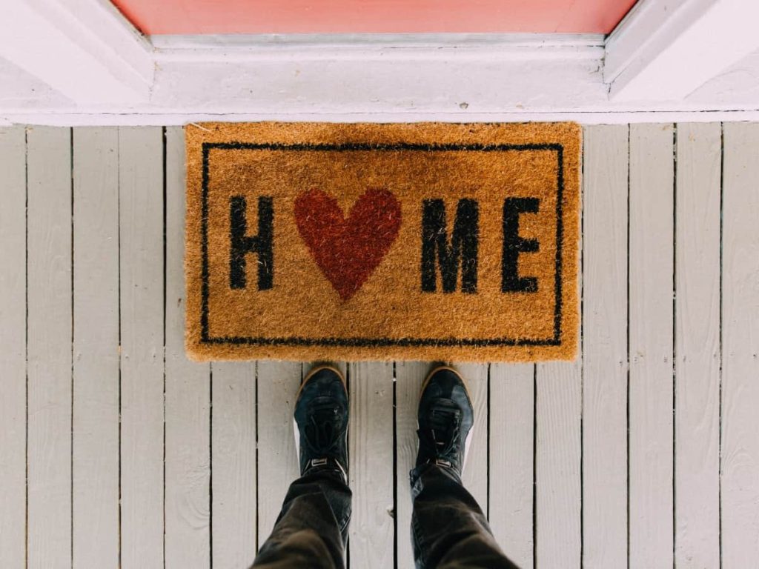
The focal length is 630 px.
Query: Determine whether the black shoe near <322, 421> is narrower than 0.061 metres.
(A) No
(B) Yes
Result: A
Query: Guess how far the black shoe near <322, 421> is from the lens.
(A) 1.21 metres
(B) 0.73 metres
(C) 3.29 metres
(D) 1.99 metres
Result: A
